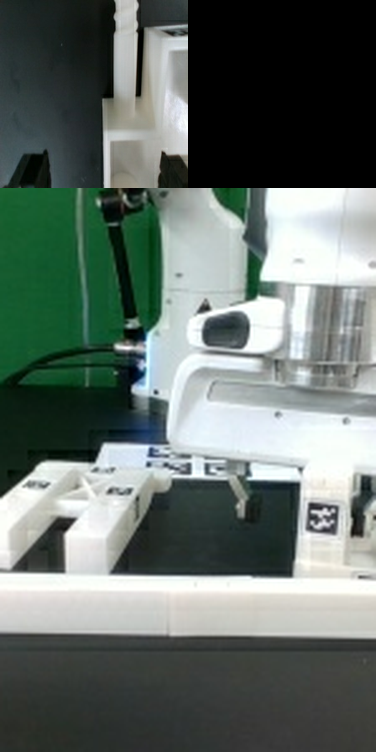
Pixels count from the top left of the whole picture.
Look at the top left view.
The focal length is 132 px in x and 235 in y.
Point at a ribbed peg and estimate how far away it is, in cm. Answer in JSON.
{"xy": [124, 42], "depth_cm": 8.0}
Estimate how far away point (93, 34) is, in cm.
9.9
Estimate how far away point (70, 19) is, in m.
0.097
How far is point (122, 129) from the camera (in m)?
0.080
